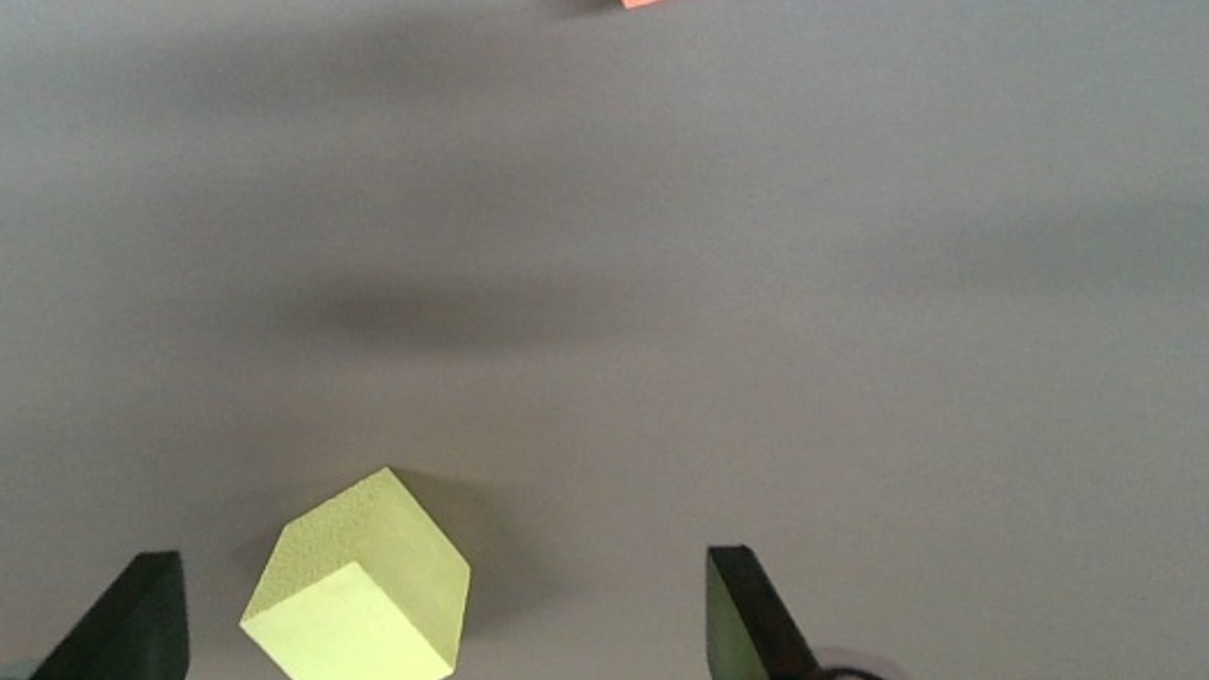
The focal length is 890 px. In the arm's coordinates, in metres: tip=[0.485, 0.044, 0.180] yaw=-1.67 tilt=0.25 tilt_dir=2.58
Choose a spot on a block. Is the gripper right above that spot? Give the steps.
Block: at (356, 610)
Spot straight below the gripper: (527, 233)
Gap right in the image ≈ -0.061 m
Gap up in the image ≈ -0.133 m
Image right, in the arm's axes = (cos(yaw), sin(yaw)) = (cos(-1.67), sin(-1.67)) = (-0.099, -0.995)
Image up, in the arm's axes = (-sin(yaw), cos(yaw)) = (0.995, -0.099)
Move = gap right * image right + gap up * image up = -0.061 * (-0.099, -0.995) + (-0.133) * (0.995, -0.099) = (-0.126, 0.074) m
Target = tip + move = (0.485, 0.044) + (-0.126, 0.074) = (0.359, 0.118) m
Distance to move = sqrt((-0.126)^2 + 0.074^2) = 0.146 m
Lined up (within 0.02 m)? 0.146 >= 0.02, so no
